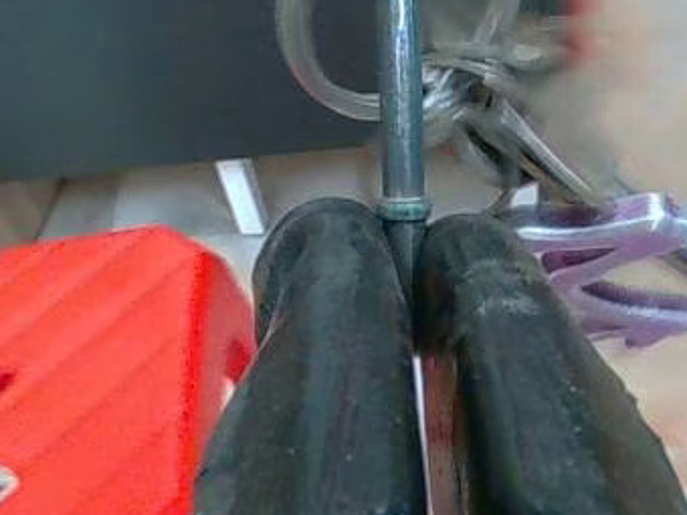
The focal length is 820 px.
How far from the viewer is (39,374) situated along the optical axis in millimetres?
500

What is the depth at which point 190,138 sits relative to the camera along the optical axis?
970 mm

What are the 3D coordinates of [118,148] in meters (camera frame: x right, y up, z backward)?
(-0.279, 0.134, -0.988)

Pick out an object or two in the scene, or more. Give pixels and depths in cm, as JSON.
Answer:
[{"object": "purple clip", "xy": [617, 257], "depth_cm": 12.1}]

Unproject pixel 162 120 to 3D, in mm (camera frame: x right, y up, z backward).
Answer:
(-216, 163, -953)

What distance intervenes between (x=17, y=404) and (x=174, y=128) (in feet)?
1.759

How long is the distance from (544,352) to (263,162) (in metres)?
1.143

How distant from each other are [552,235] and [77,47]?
878mm

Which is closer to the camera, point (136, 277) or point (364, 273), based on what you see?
point (364, 273)

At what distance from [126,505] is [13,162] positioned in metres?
0.710

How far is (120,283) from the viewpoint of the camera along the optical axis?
0.548m

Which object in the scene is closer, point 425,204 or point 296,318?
point 296,318

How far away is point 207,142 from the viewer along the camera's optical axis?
97.3 cm

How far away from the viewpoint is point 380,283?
74 millimetres

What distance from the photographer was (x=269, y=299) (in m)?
0.081

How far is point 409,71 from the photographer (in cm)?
9.4

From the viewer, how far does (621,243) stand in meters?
0.123

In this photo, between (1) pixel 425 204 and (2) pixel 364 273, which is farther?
(1) pixel 425 204
